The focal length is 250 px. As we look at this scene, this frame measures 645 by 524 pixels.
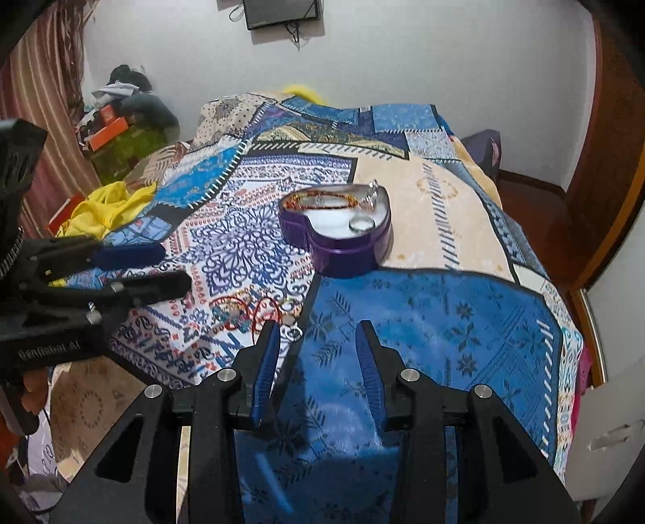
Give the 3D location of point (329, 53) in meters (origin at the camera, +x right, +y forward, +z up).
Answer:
(0.090, 1.005, 1.181)

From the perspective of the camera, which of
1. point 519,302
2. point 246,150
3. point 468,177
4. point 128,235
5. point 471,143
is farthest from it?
point 471,143

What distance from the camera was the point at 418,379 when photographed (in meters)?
0.073

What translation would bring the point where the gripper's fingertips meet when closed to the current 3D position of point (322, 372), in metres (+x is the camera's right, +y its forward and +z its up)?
(0.004, 0.008, -0.026)

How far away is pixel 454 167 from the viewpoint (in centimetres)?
46.0

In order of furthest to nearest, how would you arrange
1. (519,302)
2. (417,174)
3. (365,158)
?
(365,158) > (417,174) > (519,302)

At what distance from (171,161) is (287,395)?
1.130 meters

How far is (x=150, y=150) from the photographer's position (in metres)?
1.332

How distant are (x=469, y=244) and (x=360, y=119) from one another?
25.90 inches

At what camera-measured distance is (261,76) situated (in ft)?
3.778

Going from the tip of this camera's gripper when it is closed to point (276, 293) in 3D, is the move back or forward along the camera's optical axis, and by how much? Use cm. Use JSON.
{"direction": "forward", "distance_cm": 5.6}

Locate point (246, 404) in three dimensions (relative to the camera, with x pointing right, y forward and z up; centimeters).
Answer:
(-2.1, 6.9, -4.4)

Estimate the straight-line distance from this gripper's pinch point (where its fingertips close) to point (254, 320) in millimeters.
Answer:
59

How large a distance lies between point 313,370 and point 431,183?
262mm

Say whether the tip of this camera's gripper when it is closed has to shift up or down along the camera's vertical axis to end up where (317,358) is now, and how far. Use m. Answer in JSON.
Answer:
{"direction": "down", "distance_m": 0.020}

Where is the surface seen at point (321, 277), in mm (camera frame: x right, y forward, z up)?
(6, 190, -8)

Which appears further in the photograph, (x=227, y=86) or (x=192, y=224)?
(x=227, y=86)

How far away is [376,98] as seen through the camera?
3.851 feet

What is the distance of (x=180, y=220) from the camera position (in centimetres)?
25.2

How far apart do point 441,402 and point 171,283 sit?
140 millimetres

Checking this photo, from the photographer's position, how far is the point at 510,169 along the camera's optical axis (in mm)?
1266

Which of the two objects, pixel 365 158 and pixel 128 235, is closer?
pixel 128 235

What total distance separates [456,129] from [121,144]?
2.111 m

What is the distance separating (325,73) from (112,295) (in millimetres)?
1515

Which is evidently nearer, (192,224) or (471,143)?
(192,224)

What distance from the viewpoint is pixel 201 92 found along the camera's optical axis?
4.037ft

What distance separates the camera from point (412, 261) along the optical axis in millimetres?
188
